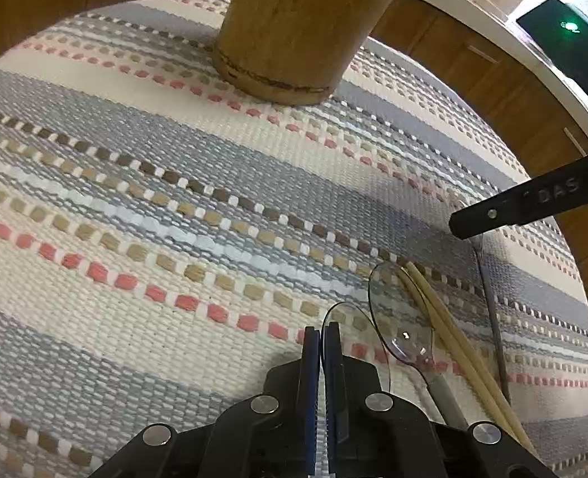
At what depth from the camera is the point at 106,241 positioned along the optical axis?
0.423 feet

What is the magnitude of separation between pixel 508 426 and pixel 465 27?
0.734m

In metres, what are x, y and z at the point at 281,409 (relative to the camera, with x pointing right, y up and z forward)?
(-0.004, -0.042, 0.078)

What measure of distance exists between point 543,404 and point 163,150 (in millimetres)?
292

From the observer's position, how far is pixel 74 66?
168mm

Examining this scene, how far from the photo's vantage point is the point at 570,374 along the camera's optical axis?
0.206 meters

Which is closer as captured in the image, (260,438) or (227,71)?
(260,438)

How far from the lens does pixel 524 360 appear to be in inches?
7.48

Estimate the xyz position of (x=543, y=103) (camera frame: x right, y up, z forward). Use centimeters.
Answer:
(69.3, 39.8, 73.3)

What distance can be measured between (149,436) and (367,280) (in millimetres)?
129

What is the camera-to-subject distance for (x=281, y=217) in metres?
0.170

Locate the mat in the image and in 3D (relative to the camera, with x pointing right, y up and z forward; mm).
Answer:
(112, 194), at (-83, 20, 140)

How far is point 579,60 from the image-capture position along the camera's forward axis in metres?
0.085

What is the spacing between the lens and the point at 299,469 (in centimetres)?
6.5

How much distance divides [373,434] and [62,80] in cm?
23.4

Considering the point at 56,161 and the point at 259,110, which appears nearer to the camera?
the point at 56,161

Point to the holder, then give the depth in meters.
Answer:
(307, 10), 0.159 meters

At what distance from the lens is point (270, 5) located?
160 millimetres

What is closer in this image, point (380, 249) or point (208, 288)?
point (208, 288)
